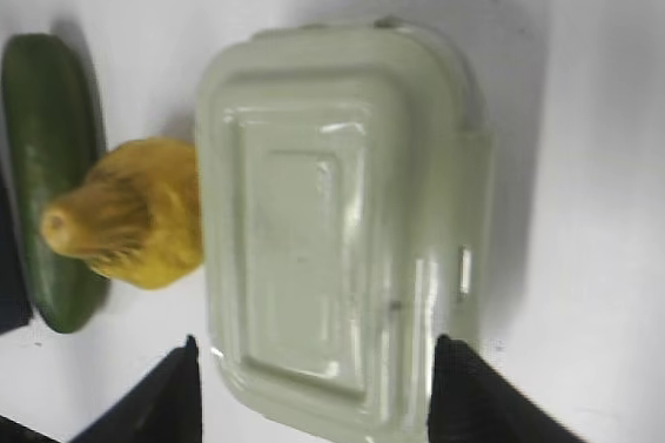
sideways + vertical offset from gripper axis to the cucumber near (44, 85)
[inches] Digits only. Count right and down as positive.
(-5.4, -1.2)
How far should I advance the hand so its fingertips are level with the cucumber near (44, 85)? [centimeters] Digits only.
21.8
